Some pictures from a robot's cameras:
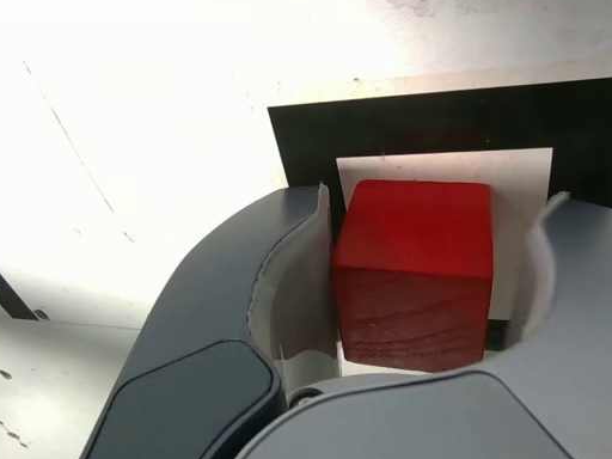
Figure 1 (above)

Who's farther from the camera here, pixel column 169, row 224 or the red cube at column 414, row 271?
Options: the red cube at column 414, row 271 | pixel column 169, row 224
pixel column 169, row 224
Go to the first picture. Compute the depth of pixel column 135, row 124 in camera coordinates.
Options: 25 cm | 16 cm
16 cm
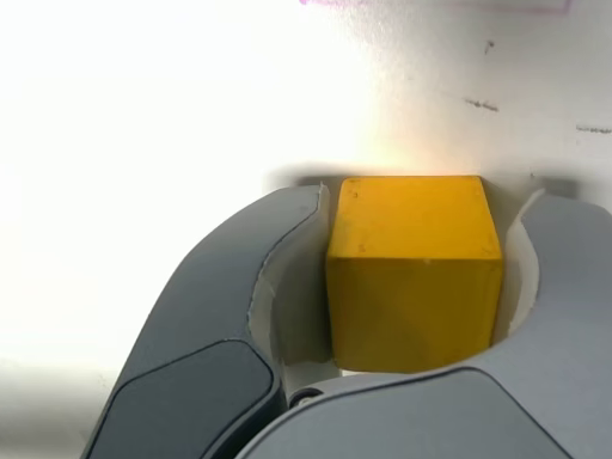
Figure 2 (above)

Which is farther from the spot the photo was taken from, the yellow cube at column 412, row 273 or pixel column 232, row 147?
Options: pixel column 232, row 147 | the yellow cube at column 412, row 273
pixel column 232, row 147
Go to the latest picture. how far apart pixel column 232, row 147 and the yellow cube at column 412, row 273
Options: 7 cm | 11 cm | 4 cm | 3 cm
7 cm
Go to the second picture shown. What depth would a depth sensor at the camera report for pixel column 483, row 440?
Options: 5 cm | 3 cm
5 cm
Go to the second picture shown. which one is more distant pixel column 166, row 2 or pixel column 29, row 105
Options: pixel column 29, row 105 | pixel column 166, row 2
pixel column 29, row 105
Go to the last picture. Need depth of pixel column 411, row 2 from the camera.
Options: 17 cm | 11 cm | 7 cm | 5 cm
11 cm
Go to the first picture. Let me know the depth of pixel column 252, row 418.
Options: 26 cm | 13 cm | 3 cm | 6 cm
6 cm
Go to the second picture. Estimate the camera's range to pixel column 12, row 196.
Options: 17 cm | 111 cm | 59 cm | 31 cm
17 cm
